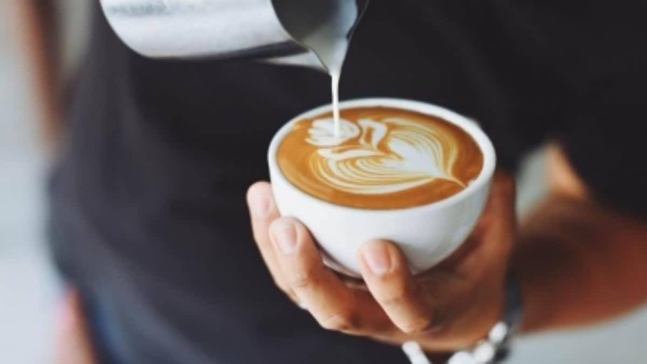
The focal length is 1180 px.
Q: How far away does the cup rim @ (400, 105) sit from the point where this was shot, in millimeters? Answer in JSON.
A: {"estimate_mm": 627}
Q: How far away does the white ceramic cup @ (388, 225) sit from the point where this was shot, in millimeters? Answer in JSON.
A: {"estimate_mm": 522}
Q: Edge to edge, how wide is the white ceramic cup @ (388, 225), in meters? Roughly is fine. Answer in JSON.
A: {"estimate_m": 0.09}
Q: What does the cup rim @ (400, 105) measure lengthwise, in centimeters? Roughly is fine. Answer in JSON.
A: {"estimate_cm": 11}
